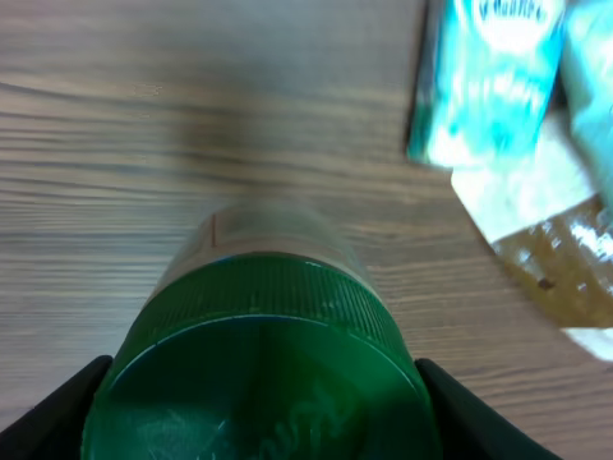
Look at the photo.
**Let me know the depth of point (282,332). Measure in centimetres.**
It's 6.3 centimetres away.

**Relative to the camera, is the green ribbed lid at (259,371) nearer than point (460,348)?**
yes

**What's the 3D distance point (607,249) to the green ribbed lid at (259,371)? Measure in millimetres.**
I get 219 millimetres.

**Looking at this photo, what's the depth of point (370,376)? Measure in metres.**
Somewhere near 0.067 metres.

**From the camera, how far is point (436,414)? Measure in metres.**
Maybe 0.072 metres.

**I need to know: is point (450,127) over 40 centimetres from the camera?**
no

